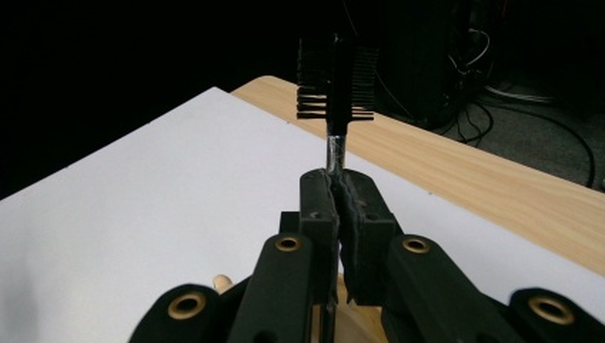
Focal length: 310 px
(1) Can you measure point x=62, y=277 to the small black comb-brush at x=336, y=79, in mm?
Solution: 324
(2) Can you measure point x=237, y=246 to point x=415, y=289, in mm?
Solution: 227
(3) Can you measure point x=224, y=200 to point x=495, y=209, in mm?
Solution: 250
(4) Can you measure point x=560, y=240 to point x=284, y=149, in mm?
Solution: 259
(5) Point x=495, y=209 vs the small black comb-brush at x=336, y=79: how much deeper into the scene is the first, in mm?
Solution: 168
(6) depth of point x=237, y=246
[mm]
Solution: 267
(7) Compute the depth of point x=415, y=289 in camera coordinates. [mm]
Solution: 57
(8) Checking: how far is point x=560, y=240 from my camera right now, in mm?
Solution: 236
